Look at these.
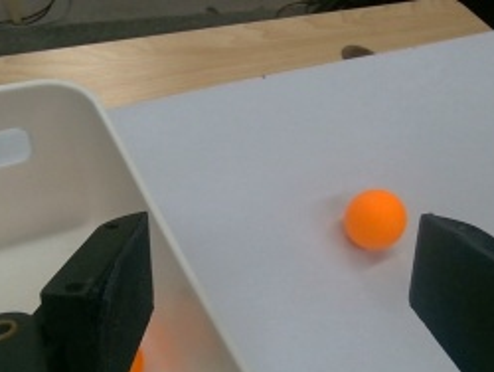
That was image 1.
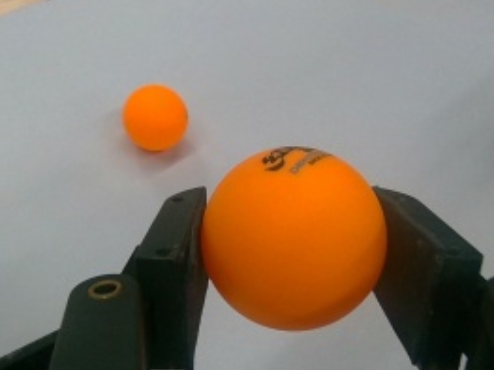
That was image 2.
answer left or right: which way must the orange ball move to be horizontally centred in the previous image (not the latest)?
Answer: left
